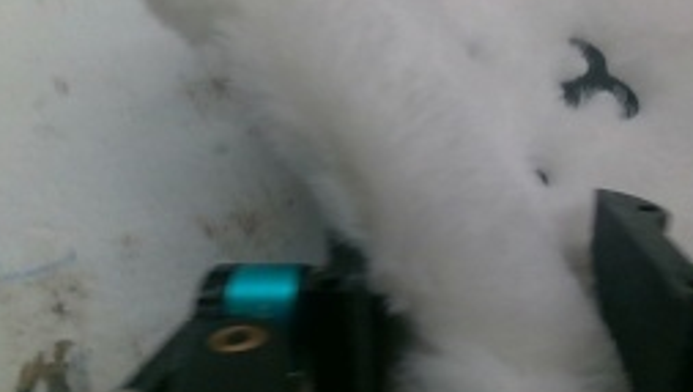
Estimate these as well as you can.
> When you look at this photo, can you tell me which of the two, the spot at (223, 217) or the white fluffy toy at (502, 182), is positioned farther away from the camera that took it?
the spot at (223, 217)
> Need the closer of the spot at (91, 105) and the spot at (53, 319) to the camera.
the spot at (53, 319)
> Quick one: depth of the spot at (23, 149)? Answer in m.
0.134 m
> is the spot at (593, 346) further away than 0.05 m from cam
yep
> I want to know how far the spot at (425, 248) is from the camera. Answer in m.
0.093 m
